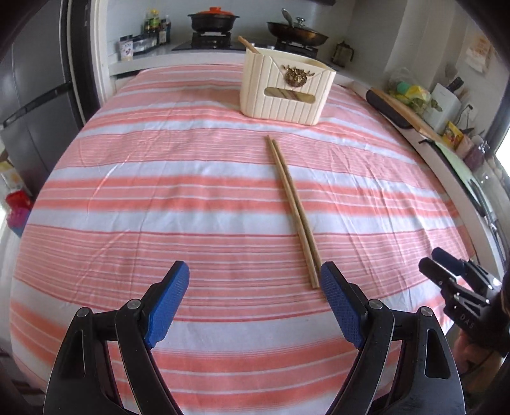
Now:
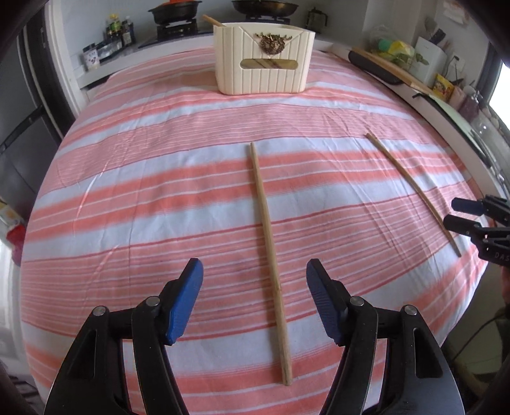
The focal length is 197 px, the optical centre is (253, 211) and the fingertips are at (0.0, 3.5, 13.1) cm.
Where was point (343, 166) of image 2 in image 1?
[337, 198]
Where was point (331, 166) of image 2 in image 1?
[326, 197]
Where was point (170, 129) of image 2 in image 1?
[191, 138]
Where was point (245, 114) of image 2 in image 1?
[260, 138]
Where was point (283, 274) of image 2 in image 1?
[269, 279]
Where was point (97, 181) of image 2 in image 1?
[117, 169]
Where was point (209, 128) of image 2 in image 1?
[226, 145]
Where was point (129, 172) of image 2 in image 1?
[150, 169]
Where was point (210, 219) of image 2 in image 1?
[215, 223]
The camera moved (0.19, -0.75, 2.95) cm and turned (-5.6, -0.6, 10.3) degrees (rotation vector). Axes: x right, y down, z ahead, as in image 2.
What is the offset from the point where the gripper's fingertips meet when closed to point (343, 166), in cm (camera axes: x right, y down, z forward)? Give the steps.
Same point in image 1: (337, 198)
Lens distortion: small
Without the rotation = (337, 198) rotated by (5.6, 0.6, -10.3) degrees = (335, 163)
Shift in x = 335 - 343 = -8 px, too small to triangulate
Depth by eye ≈ 21.2 cm
Right of the camera ≈ 10.7 cm
Down from the camera ≈ -5.3 cm
From the fingertips = (right, down, depth) - fingertips = (10.7, -5.3, 21.2) - (0.0, 3.5, 13.1) = (10.7, -8.8, 8.1) cm
Between the fingers? no
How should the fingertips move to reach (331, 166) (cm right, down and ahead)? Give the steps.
Same point in image 1: (326, 197)
Lens distortion: small
Without the rotation = (326, 197) rotated by (5.6, 0.6, -10.3) degrees = (324, 164)
Shift in x = 324 - 331 = -7 px, too small to triangulate
Depth by eye ≈ 20.7 cm
Right of the camera ≈ 8.8 cm
Down from the camera ≈ -5.1 cm
From the fingertips = (right, down, depth) - fingertips = (8.8, -5.1, 20.7) - (0.0, 3.5, 13.1) = (8.8, -8.6, 7.6) cm
Between the fingers? no
